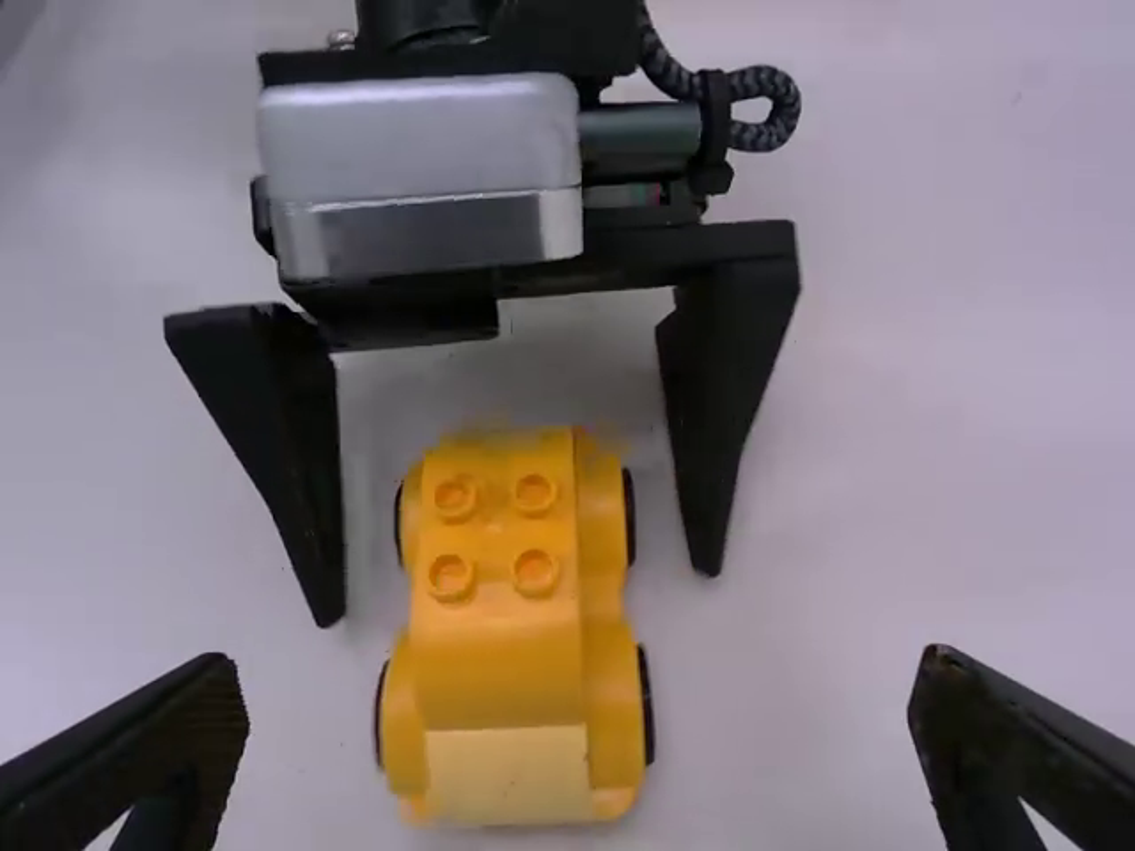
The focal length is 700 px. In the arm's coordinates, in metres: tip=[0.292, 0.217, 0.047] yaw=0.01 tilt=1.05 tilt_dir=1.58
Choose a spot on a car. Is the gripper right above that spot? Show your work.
Car: pixel (508, 656)
Spot straight below the gripper: (577, 753)
Gap right in the picture ≈ -0.012 m
Gap up in the picture ≈ 0.014 m
Picture right, in the arm's axes = (cos(yaw), sin(yaw)) = (cos(0.01), sin(0.01)) = (1.000, 0.010)
Picture up, in the arm's axes = (-sin(yaw), cos(yaw)) = (-0.010, 1.000)
Move = gap right × picture right + gap up × picture up = -0.012 × (1.000, 0.010) + 0.014 × (-0.010, 1.000) = (-0.012, 0.014) m
New position = tip + move = (0.292, 0.217) + (-0.012, 0.014) = (0.280, 0.231) m
Length of the move = √((-0.012)² + 0.014²) = 0.018 m
Lined up (within 0.02 m)? 0.018 < 0.02, so yes
